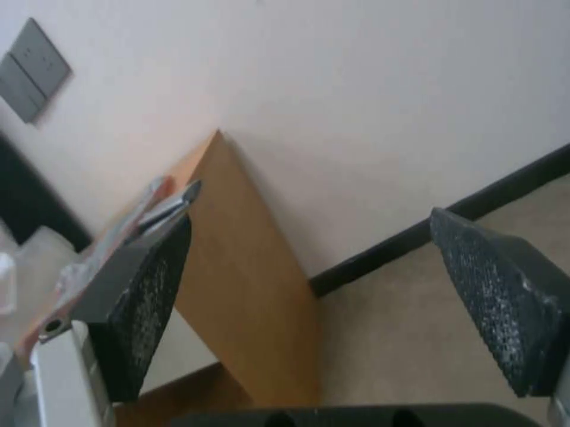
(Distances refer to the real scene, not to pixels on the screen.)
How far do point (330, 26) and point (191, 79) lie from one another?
287 mm

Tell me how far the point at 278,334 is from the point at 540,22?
64.3 centimetres

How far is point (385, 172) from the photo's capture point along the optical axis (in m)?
0.648

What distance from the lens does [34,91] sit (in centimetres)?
62.8

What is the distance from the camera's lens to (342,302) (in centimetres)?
76.5

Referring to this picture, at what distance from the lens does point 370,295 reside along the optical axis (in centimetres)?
72.6

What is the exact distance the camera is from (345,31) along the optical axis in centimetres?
53.2

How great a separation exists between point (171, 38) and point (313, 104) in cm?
29.6

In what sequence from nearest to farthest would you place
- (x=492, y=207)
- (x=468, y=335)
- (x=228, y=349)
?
(x=228, y=349), (x=468, y=335), (x=492, y=207)

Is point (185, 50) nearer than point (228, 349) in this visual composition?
No

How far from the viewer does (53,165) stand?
0.709 metres

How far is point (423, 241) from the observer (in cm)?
71.1

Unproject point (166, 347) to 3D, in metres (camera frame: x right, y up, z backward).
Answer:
(-0.178, -0.150, -0.430)

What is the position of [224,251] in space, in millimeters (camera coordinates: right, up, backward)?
(-109, -51, -514)

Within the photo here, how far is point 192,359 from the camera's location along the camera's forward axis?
17.27 inches

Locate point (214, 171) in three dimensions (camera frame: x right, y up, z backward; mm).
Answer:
(-139, 61, -562)

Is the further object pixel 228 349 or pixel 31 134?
pixel 31 134

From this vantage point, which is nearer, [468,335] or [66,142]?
[468,335]

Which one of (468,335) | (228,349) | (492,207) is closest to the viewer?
(228,349)

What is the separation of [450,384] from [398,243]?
0.272 m

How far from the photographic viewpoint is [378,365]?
1.991 feet

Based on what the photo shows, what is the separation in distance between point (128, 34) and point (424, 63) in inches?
22.69

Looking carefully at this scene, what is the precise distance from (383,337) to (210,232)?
418 mm
